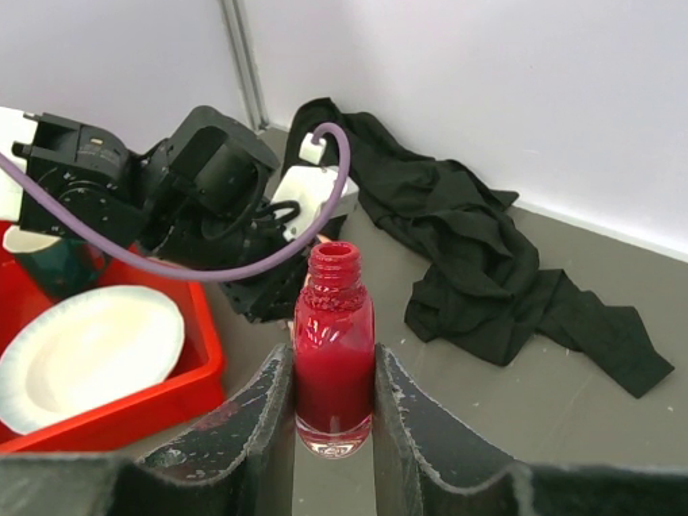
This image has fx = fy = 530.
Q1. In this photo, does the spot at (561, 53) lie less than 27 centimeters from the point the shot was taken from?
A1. No.

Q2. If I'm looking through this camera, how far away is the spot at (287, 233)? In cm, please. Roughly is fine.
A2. 47

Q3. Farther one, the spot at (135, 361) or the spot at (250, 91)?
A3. spot at (250, 91)

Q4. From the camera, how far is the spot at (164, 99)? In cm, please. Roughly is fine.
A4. 93

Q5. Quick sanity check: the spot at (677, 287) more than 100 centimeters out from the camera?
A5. No.

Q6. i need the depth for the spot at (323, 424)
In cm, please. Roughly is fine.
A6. 13

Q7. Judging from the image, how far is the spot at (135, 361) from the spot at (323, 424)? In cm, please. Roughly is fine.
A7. 52

